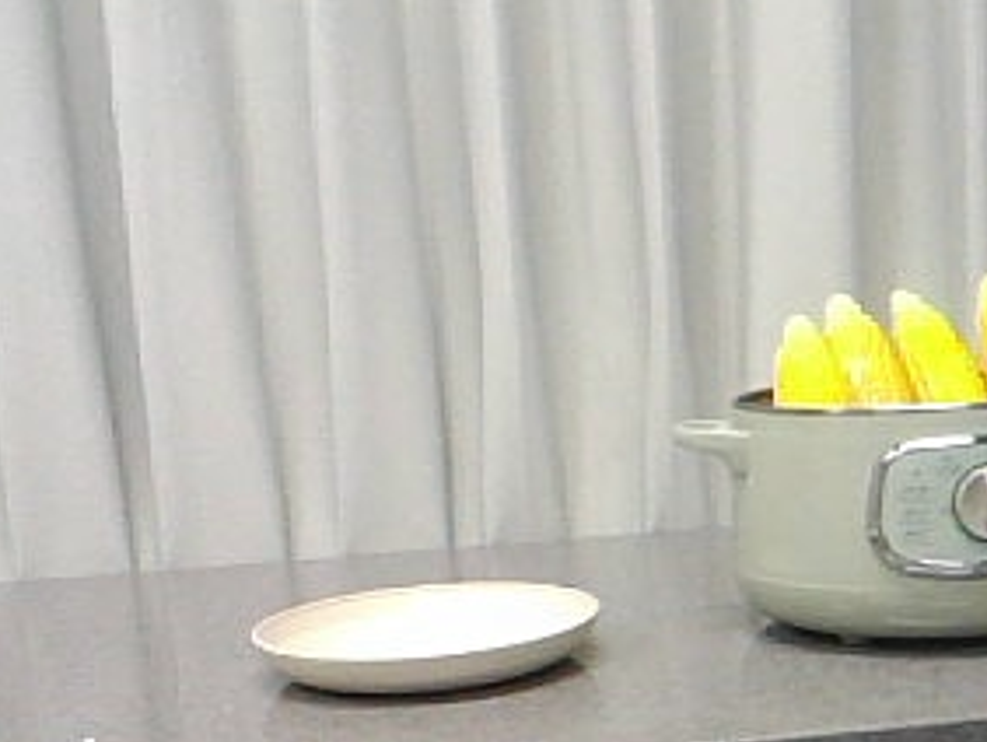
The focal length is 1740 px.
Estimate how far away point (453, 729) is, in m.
0.847
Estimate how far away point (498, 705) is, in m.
0.888
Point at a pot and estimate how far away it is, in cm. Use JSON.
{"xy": [908, 516], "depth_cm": 90.0}
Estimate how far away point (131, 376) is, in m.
1.354
